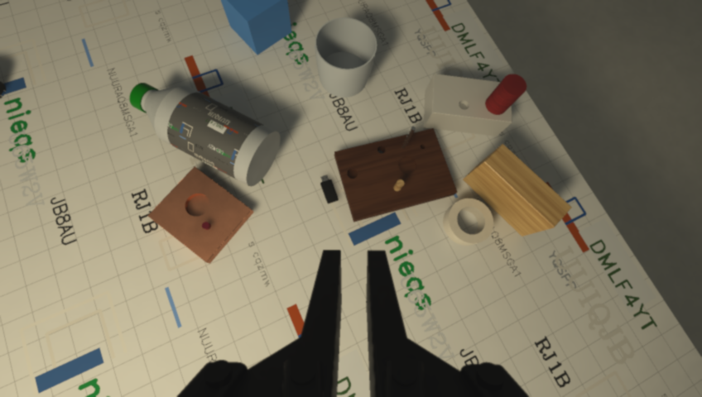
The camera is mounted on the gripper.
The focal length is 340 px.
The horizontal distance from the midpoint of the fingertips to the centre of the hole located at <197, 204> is 17 centimeters.
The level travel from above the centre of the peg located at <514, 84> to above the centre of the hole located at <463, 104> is 4 centimeters.
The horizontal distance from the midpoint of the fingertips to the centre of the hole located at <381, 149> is 16 centimeters.
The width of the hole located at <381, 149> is 1 centimeter.
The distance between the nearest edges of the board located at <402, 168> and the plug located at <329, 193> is 1 centimeter.
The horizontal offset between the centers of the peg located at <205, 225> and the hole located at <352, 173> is 17 centimeters.
